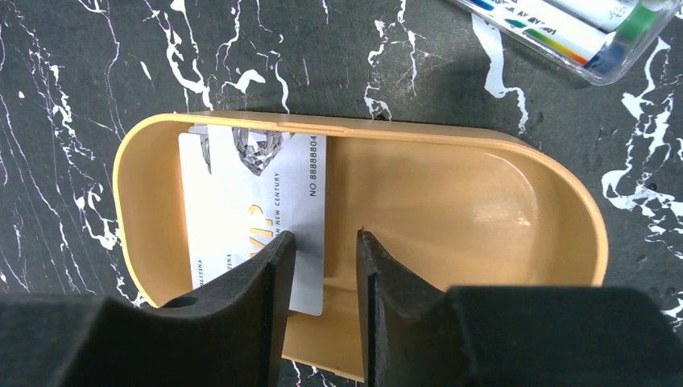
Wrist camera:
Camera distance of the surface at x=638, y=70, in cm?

12.1cm.

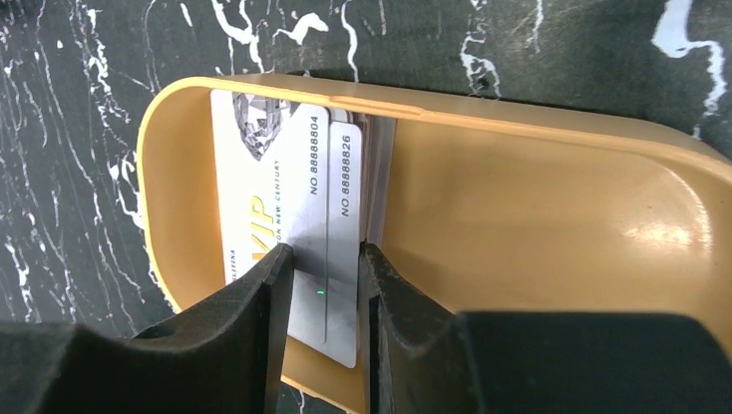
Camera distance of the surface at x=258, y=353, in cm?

9.6cm.

